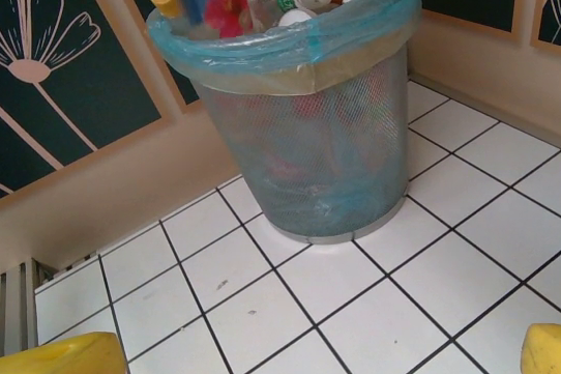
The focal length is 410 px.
the bin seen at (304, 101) distance along gripper axis - 28.3 cm
the bin side-to-side offset from the fingertips - 0.8 cm to the left
